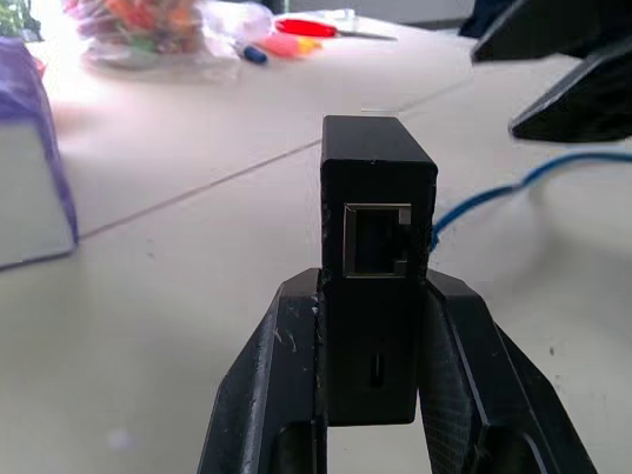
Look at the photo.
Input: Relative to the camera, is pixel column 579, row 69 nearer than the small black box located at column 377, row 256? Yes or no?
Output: No
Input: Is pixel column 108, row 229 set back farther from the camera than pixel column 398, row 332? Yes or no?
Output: Yes
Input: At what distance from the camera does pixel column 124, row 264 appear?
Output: 0.196 m
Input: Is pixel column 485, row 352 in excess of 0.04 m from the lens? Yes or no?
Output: Yes
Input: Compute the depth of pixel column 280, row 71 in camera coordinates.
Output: 0.457 m
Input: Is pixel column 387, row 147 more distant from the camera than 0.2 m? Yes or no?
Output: No
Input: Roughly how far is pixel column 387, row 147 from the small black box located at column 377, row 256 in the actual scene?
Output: 0.021 m
